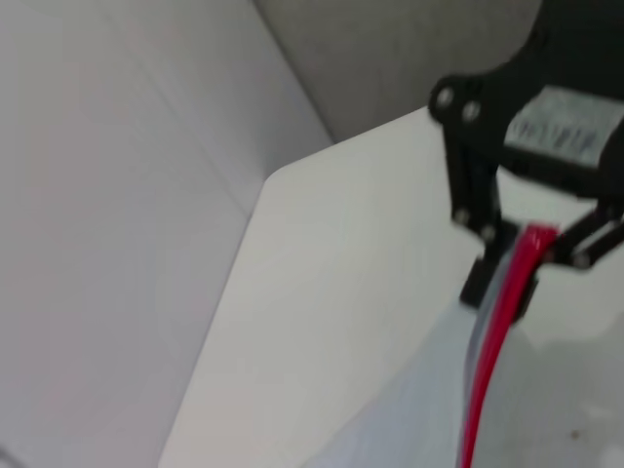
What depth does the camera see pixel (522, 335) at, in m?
0.380 m
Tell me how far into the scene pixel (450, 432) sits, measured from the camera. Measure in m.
0.356 m
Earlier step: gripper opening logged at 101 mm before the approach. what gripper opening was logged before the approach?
101 mm
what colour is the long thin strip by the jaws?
It's bright red with a grey edge.
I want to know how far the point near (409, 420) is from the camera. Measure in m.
0.377 m
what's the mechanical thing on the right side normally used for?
It's a gripper, used for grasping and holding objects.
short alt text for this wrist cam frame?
Blurry gripper above a pale surface
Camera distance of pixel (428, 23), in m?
0.880 m
